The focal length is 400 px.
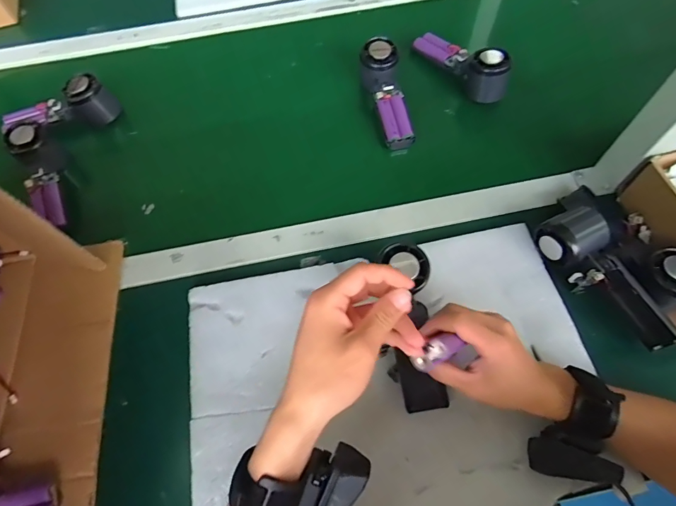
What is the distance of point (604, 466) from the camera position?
0.341m

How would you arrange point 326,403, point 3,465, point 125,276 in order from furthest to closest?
point 125,276, point 3,465, point 326,403

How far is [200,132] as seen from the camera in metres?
0.615

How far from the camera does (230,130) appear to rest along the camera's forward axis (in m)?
0.622

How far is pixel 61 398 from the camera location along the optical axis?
41.5cm

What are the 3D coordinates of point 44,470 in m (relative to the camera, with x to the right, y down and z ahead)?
(-0.278, 0.207, 0.380)

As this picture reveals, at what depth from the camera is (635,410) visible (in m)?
0.351

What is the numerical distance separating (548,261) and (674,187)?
150 millimetres

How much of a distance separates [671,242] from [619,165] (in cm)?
10.3

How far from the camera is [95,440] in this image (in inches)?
15.60

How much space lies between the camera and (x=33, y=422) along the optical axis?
403mm

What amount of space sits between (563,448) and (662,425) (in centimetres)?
8.5

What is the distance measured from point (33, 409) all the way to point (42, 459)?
53mm

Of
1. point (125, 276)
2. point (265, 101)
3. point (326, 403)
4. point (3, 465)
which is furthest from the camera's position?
point (265, 101)

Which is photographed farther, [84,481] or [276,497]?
[84,481]

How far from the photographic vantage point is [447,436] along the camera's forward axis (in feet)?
1.242

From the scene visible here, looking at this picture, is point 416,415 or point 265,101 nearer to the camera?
point 416,415

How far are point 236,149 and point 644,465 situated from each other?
0.619 metres

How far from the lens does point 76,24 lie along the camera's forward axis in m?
0.717

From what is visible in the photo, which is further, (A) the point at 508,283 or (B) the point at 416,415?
(A) the point at 508,283

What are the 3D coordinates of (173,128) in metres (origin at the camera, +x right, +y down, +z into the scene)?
(-0.251, -0.189, 0.609)

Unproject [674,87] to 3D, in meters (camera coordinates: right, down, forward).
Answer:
(0.319, -0.156, 0.378)

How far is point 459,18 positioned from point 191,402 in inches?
30.22
